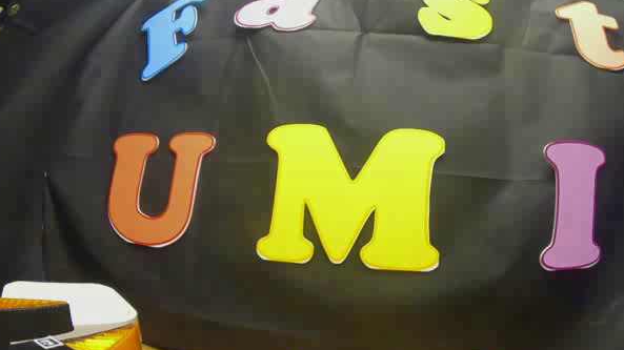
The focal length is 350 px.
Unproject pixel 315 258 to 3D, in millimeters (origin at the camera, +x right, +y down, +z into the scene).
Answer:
(3, 179, 629)

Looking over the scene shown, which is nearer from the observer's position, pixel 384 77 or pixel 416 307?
pixel 416 307

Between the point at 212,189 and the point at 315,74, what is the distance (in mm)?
367

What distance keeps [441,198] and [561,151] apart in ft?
0.94

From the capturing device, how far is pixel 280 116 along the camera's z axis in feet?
2.39

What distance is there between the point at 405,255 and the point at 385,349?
22.9 cm

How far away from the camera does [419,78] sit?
681 mm

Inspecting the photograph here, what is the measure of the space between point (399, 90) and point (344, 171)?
0.23 m

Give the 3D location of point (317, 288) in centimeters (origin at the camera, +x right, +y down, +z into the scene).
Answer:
(0.4, 24.6, 61.7)

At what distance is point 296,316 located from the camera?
627 mm

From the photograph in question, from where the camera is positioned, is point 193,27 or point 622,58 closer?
point 622,58

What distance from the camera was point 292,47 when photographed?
0.79 metres

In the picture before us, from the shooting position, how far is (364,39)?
29.71 inches

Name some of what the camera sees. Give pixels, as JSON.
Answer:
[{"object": "bin", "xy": [78, 306]}]

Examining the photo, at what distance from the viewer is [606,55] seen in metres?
0.57

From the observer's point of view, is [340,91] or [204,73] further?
[204,73]

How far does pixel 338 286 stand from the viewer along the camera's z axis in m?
0.61

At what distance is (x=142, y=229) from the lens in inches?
29.76
